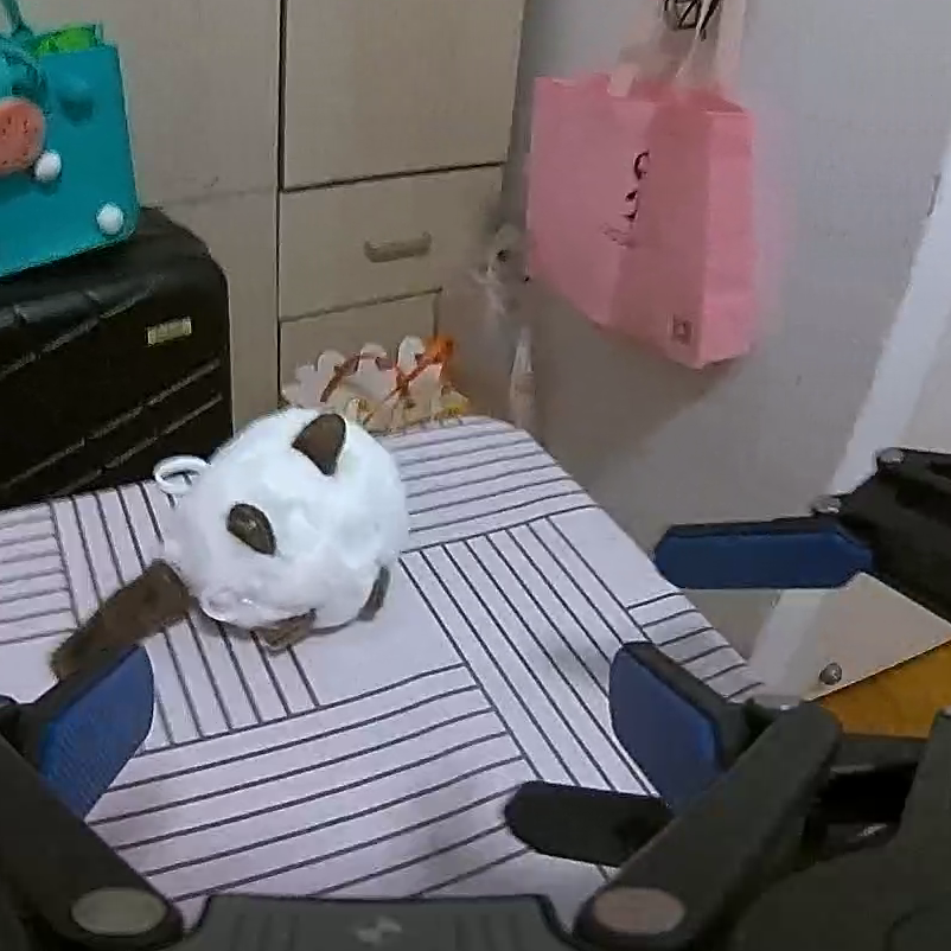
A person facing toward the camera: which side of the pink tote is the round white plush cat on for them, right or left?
right
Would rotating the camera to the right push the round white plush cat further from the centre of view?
yes
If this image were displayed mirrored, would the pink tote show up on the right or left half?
left
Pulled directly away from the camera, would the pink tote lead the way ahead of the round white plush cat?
yes
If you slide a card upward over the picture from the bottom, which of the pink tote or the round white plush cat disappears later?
the pink tote
